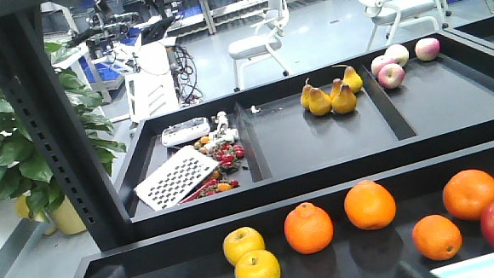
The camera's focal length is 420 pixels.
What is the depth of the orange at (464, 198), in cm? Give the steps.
Real size ~ 9.3 cm
Edge pixels: (450, 214), (487, 174)
Size in pixels = sqrt((487 - 450)**2 + (214 - 174)**2) = 54 px
Distance = focal length * real size / size in pixels = 420 * 9.3 / 54 = 72.3 cm
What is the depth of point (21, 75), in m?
0.713
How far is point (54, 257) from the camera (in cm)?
231.7
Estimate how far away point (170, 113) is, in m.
1.512
